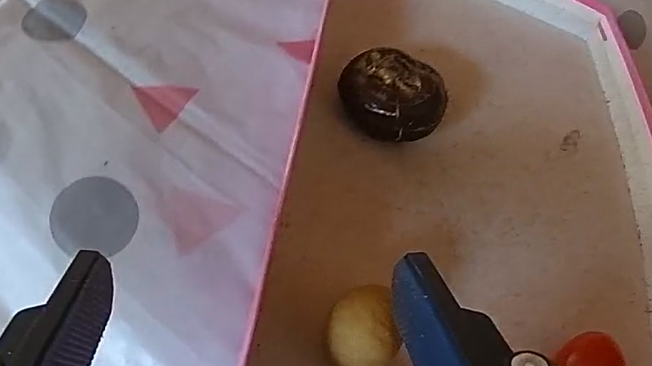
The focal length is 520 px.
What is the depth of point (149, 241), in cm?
16.8
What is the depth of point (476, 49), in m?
0.262
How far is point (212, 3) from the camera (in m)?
0.250
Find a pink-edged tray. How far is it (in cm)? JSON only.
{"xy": [539, 197], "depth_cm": 20.6}
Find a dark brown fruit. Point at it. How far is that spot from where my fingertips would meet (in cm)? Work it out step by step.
Where the fingertips would meet: pixel (249, 256), depth ~ 13.1 cm
Dark brown fruit: pixel (392, 94), depth ~ 19.8 cm
Ahead = object depth - fingertip depth = 19.8 - 13.1 = 6.7 cm
Right of the fingertips ~ 5.6 cm
Down from the fingertips ~ -4.5 cm
Distance = sqrt(ahead**2 + right**2 + down**2) = sqrt(6.7**2 + 5.6**2 + (-4.5)**2) = 9.8 cm
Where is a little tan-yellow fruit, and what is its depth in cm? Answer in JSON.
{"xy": [360, 331], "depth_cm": 13.6}
